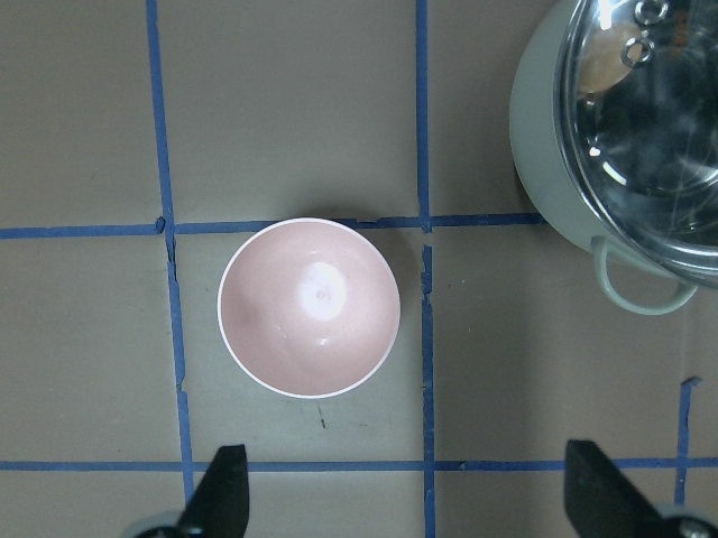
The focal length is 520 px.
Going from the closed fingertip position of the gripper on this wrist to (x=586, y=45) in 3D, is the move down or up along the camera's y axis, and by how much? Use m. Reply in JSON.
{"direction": "up", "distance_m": 0.192}

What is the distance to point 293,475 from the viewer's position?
51.0cm

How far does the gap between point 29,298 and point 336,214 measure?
1.000 ft

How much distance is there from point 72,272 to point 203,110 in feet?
0.650

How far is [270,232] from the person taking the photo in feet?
1.408

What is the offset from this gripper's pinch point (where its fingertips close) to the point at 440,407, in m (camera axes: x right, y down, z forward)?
(0.061, 0.074, 0.332)

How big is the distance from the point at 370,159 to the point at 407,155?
3.3 centimetres

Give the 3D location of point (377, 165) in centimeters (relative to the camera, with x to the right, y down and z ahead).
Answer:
(1.2, -9.1, 46.1)

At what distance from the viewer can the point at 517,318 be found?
0.476 m

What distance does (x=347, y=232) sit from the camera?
415 millimetres

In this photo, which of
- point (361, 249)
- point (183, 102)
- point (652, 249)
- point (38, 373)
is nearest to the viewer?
point (652, 249)

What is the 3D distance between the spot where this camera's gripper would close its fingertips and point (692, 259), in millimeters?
267

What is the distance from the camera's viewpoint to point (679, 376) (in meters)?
0.478

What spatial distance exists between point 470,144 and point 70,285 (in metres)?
0.393

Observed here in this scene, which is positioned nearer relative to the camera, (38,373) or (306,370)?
(306,370)

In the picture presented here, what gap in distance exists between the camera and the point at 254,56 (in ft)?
1.479

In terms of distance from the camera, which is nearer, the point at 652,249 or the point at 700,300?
the point at 652,249

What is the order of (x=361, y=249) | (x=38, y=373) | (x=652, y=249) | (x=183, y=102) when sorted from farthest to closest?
(x=38, y=373) > (x=183, y=102) > (x=361, y=249) > (x=652, y=249)

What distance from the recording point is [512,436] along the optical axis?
494 millimetres

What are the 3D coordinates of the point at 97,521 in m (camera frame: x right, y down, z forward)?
(-0.273, 0.260, 0.528)

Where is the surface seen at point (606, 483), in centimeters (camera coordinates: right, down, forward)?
(5.7, 5.1, 12.2)

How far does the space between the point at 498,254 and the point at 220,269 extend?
25.5 centimetres

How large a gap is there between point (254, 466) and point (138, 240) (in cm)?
24.5

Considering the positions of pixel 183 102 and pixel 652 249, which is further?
pixel 183 102

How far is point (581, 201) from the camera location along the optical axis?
13.27 inches

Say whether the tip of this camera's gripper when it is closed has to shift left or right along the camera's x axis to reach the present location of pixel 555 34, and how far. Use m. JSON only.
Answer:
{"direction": "right", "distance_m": 0.105}

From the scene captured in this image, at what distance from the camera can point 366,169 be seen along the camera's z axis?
0.462 meters
